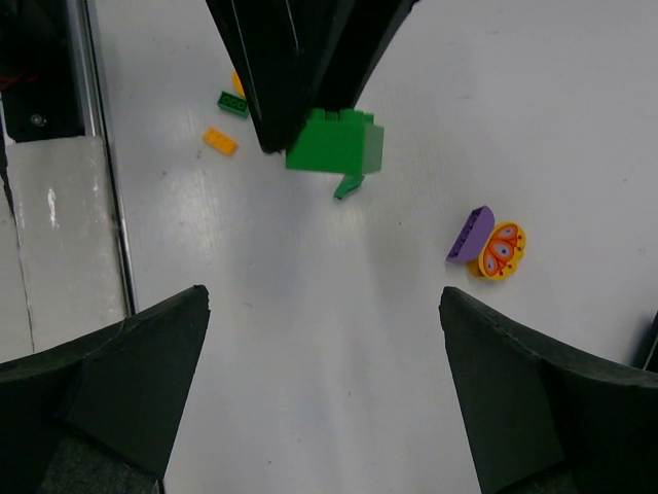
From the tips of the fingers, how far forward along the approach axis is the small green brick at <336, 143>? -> I'd say 4.4 cm.
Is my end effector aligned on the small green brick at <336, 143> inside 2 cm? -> nope
